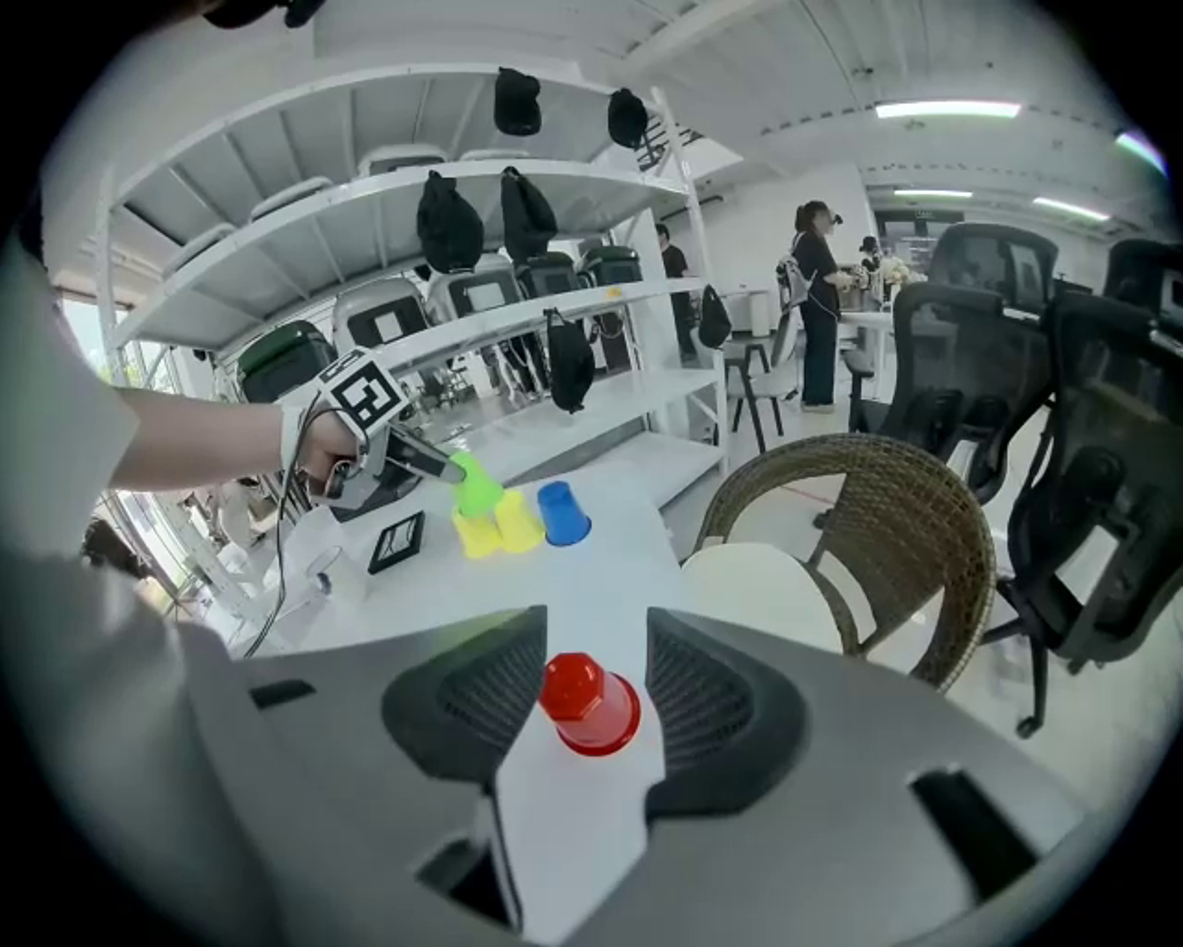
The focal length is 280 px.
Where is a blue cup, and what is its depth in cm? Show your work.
Pixel: (564, 520)
Opposite edges: (553, 484), (572, 542)
Size in the image = √((572 − 553)² + (542 − 484)²) = 61 px
Real size ≈ 8.7 cm
Distance = focal length × real size / size in the image = 280 × 8.7 / 61 = 39.9 cm
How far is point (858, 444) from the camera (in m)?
0.410
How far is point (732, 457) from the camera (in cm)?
166.3
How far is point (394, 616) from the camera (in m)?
0.333
